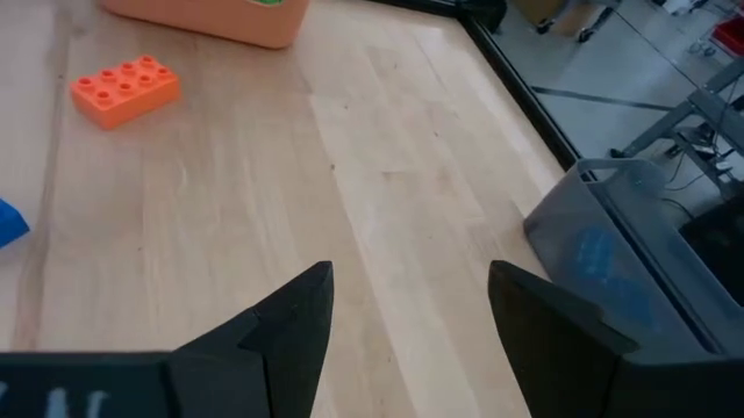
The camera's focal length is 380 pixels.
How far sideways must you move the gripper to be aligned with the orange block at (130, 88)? 18.4 cm to the left
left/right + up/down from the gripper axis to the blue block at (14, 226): 20.4 cm to the left, then 2.2 cm down
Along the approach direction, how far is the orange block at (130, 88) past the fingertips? 18.3 cm
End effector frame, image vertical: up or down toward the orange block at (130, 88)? up
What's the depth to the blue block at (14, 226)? 20.1 cm
